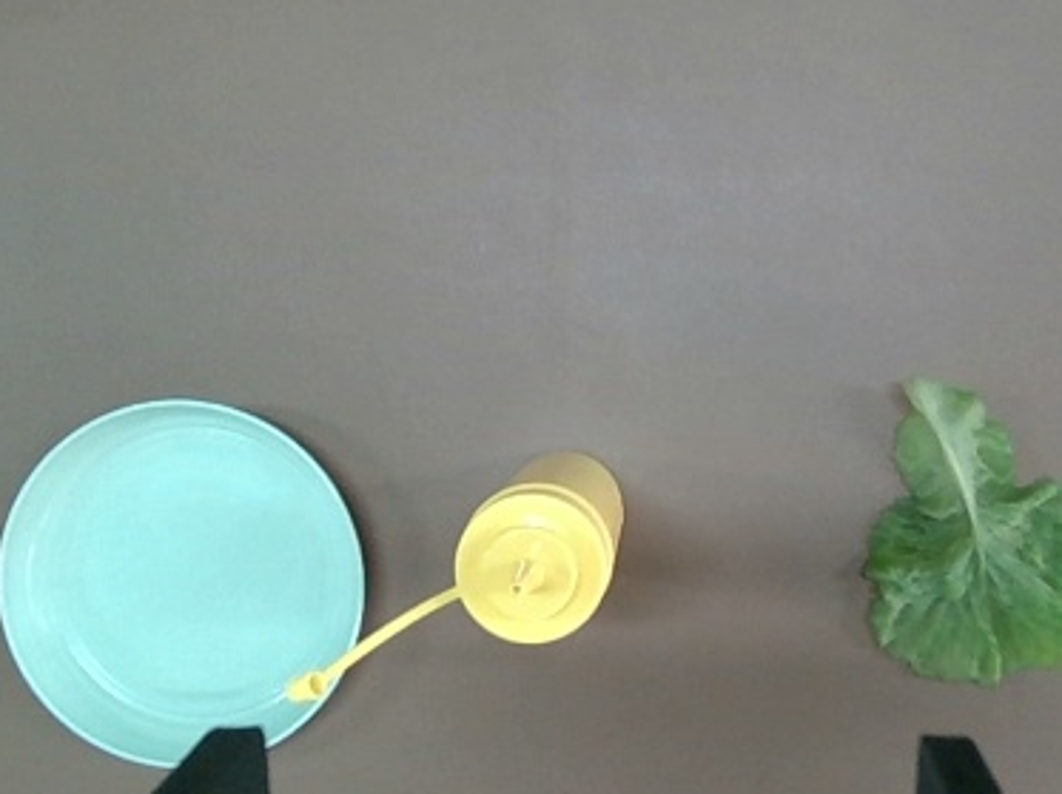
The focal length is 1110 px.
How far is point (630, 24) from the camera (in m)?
0.602
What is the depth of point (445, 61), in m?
0.604
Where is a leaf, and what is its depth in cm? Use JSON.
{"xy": [969, 564], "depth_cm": 58.7}
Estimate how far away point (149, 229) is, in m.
0.609
